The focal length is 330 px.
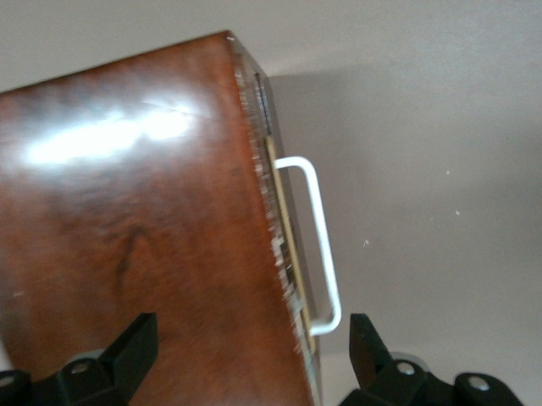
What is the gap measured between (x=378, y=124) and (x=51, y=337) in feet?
1.329

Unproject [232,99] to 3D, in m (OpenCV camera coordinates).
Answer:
(-0.027, -0.070, 0.212)

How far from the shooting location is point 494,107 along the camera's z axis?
39.0cm

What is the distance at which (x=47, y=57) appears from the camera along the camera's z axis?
0.431 metres

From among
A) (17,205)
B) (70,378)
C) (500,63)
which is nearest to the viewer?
(70,378)

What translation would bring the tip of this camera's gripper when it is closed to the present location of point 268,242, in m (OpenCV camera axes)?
(0.007, -0.037, 0.069)

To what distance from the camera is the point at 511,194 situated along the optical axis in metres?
0.412

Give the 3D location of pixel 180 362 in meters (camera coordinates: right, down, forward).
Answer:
(-0.075, 0.127, 0.265)

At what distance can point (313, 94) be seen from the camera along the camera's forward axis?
407 millimetres

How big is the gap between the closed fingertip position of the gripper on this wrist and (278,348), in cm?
10.2

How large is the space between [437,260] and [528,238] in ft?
0.377

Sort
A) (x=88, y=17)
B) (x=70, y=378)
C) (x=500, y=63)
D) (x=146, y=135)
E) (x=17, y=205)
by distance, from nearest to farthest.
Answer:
(x=70, y=378)
(x=146, y=135)
(x=17, y=205)
(x=500, y=63)
(x=88, y=17)

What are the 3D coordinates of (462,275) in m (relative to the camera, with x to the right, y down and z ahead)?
(0.257, 0.094, 0.443)

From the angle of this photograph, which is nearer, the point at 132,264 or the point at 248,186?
the point at 248,186

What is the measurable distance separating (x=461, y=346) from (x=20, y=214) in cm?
54.9

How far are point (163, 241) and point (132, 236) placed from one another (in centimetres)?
2.4

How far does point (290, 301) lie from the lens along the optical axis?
24.6 centimetres

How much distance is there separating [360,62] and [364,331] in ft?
1.155

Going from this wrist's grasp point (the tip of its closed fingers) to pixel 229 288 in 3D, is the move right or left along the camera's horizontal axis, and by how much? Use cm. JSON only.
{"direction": "left", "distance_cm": 2.2}

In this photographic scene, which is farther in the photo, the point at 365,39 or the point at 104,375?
the point at 365,39

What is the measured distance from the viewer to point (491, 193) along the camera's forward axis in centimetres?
41.4

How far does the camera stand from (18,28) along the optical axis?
42.5cm

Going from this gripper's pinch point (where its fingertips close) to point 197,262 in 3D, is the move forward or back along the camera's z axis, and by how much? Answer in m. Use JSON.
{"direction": "forward", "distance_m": 0.078}

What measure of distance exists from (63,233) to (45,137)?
2.84 inches

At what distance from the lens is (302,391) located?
0.260m

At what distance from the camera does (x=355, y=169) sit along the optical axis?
0.424 meters

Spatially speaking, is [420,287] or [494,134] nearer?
[494,134]
